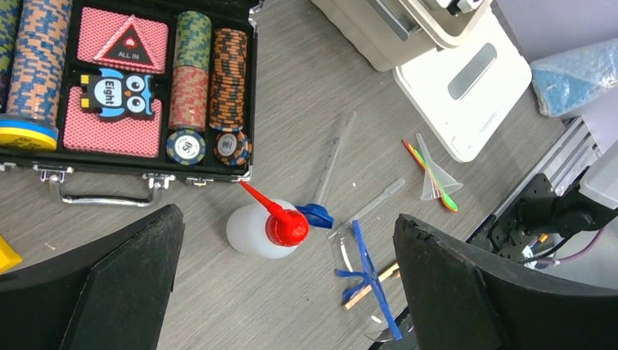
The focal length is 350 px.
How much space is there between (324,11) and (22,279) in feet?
1.718

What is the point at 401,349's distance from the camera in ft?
1.638

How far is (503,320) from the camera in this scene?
0.242 feet

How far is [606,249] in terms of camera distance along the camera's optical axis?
2.471ft

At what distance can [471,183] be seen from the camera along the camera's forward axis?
61.2 cm

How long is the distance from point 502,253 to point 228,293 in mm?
462

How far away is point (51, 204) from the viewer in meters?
0.346

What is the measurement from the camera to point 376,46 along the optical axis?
50.6 cm

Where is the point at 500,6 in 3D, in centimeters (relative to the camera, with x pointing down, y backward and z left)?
(-35.3, -74.7, -39.9)

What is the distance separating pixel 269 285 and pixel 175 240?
12.48 inches

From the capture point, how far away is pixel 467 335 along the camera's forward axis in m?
0.088

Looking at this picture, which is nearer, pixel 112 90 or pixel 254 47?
pixel 112 90

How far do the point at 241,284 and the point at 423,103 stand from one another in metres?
0.394

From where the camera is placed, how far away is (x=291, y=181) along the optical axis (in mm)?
467

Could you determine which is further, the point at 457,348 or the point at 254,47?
the point at 254,47

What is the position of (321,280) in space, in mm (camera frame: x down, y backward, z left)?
(139, -463, -15)

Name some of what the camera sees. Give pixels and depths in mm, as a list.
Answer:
- red-capped squeeze bottle [263, 227]: 326 mm

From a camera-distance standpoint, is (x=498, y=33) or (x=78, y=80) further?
(x=498, y=33)
